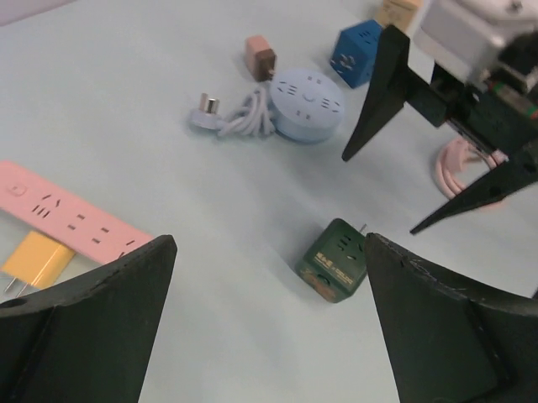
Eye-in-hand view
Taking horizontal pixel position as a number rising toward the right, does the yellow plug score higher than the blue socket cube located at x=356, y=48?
No.
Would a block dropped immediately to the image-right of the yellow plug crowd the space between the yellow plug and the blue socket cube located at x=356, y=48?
Yes.
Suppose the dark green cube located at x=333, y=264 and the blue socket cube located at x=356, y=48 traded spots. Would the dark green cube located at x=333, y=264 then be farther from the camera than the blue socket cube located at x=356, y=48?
Yes.
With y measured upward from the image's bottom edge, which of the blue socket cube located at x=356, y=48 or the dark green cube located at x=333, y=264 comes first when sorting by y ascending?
The dark green cube.
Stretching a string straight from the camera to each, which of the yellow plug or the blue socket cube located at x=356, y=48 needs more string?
The blue socket cube.
